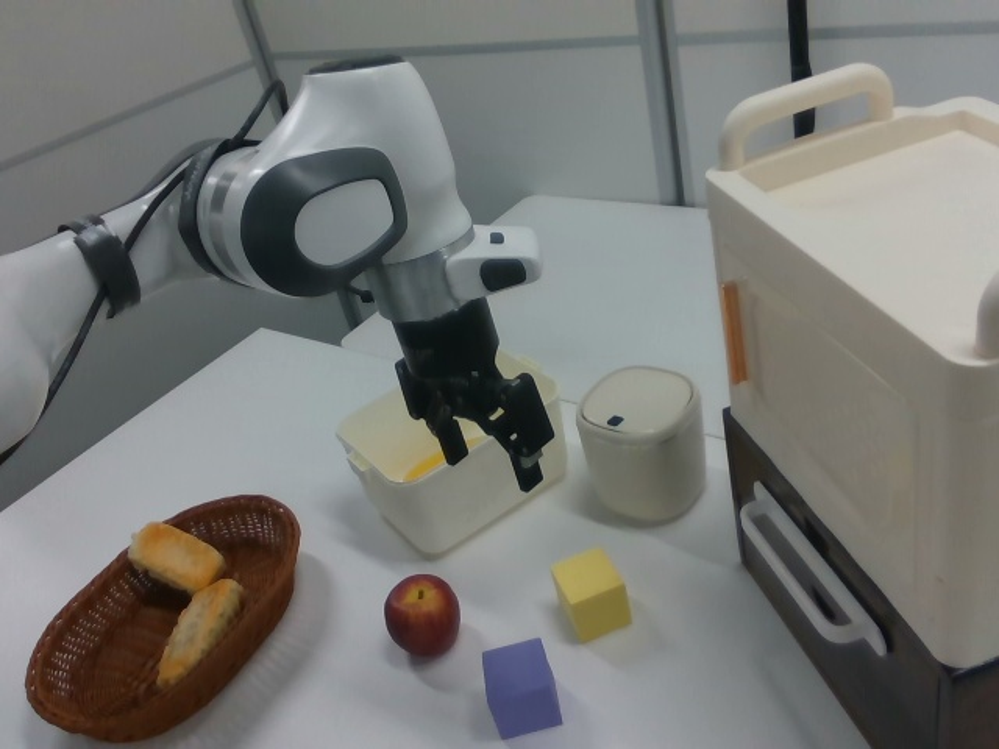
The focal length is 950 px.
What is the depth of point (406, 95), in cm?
62.6
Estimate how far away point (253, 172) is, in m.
0.590
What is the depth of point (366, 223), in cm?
60.6
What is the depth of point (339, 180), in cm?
58.9
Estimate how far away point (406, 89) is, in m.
0.626
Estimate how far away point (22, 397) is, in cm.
50.3
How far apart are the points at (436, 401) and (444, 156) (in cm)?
20.8
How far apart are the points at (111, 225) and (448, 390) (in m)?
0.276
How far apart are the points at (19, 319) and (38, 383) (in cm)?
3.6
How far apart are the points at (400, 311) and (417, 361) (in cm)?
4.8
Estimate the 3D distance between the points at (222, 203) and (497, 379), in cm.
24.3
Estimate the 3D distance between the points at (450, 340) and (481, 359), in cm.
3.1
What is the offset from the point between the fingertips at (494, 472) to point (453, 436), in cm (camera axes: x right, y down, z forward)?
-3.5, -2.9, 2.0
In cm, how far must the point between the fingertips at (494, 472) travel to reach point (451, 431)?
5.2
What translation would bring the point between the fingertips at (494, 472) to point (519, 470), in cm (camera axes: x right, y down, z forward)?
2.0, -0.7, -5.1
